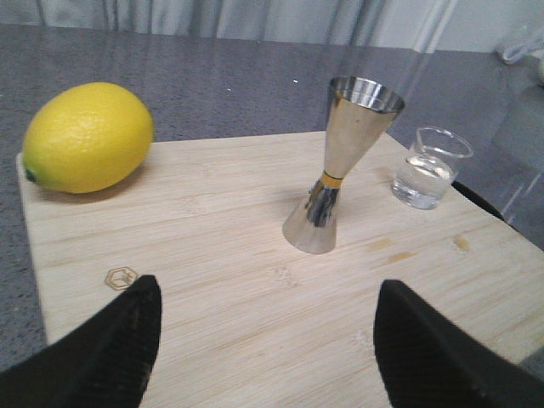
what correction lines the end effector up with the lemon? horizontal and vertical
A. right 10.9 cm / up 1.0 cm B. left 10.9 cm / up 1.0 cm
B. left 10.9 cm / up 1.0 cm
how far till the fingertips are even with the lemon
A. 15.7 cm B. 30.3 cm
A. 15.7 cm
